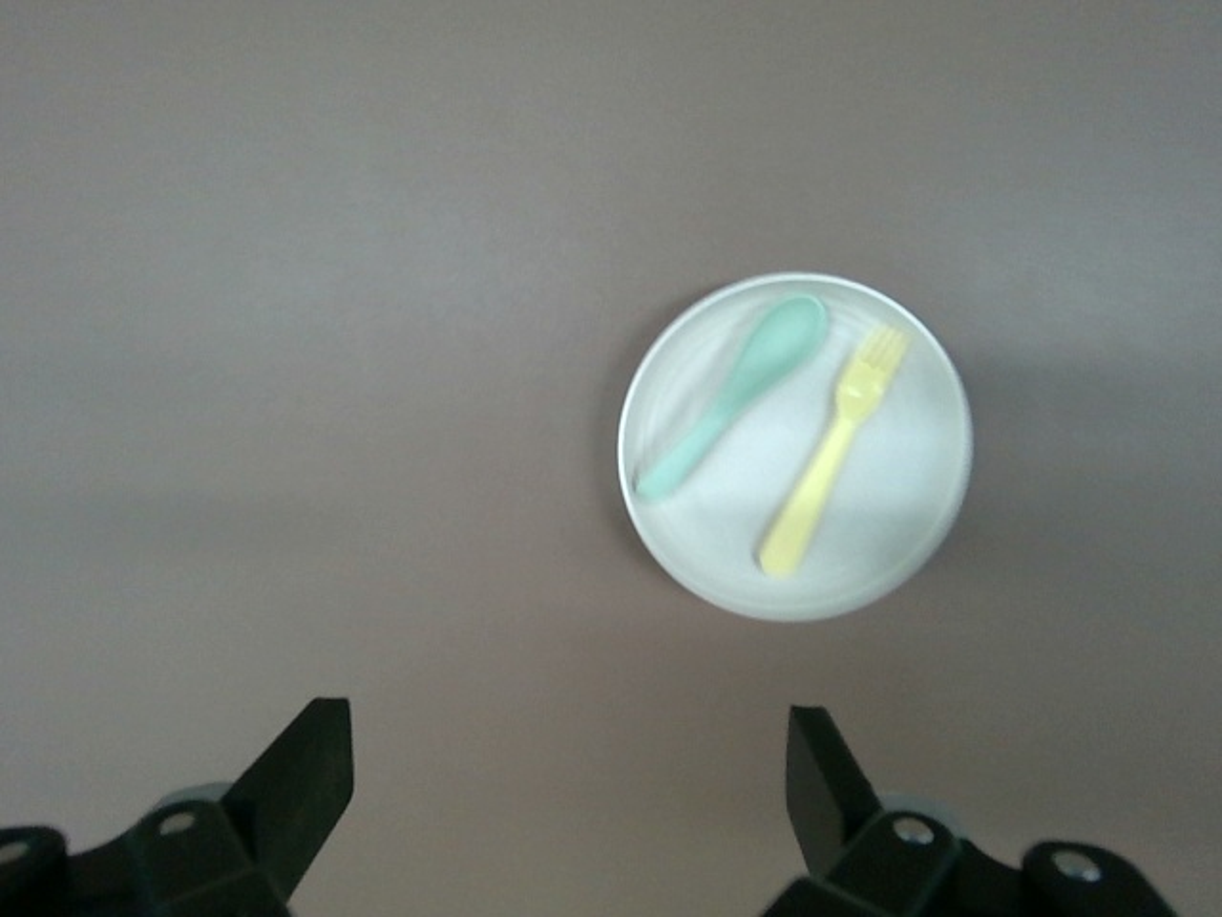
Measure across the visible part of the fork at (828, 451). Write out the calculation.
Real size ≈ 16.0 cm
Opposite edges: (768, 573), (891, 327)
Apparent size = √((891 - 768)² + (573 - 327)²) = 275 px
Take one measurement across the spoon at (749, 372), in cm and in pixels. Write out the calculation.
Real size ≈ 15.0 cm
Opposite edges: (634, 488), (820, 302)
Apparent size = √((820 - 634)² + (488 - 302)²) = 263 px
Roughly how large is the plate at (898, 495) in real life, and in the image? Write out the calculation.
Real size ≈ 20.3 cm
Opposite edges: (619, 447), (970, 447)
Apparent size = 970 - 619 = 351 px
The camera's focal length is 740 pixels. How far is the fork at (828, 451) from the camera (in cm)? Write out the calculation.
Depth = focal length × real size / apparent size = 740 × 16.0 / 275 = 43.1 cm
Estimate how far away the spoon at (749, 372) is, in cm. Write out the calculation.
Depth = focal length × real size / apparent size = 740 × 15.0 / 263 = 42.2 cm
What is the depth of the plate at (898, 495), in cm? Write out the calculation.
Depth = focal length × real size / apparent size = 740 × 20.3 / 351 = 42.8 cm
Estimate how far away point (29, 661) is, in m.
0.487
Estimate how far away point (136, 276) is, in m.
0.441
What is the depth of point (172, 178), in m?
0.431
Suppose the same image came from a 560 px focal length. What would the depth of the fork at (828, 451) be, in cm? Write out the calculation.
Depth = focal length × real size / apparent size = 560 × 16.0 / 275 = 32.6 cm
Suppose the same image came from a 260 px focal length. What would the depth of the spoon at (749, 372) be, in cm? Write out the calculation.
Depth = focal length × real size / apparent size = 260 × 15.0 / 263 = 14.8 cm
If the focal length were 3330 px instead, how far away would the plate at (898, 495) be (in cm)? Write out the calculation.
Depth = focal length × real size / apparent size = 3330 × 20.3 / 351 = 192.6 cm
